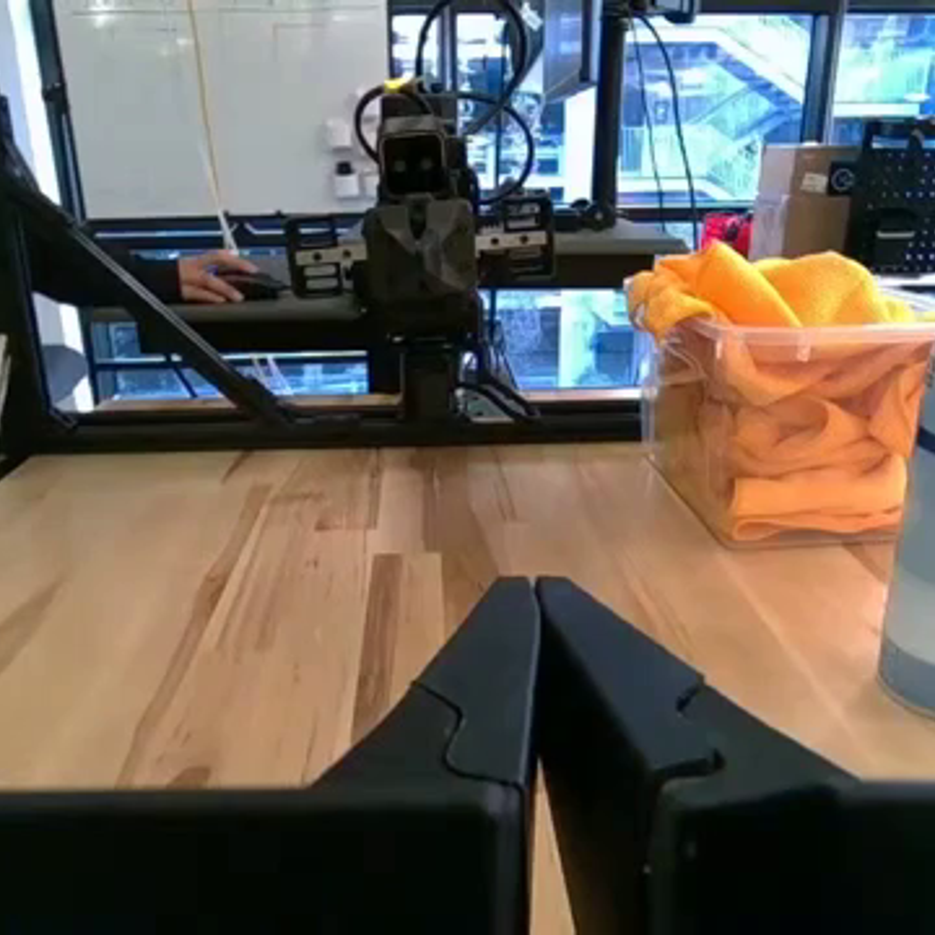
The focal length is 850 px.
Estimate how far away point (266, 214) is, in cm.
353.1
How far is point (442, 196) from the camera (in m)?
0.585
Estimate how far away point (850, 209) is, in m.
2.348
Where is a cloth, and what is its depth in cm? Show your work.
Location: (790, 401)
Edges: (777, 260), (792, 529)
Size in the image = √((792 − 777)² + (529 − 260)²) = 269 px
Actual size ≈ 18.4 cm
Distance = focal length × actual size ÷ size in the image = 850 × 18.4 ÷ 269 = 58.1 cm
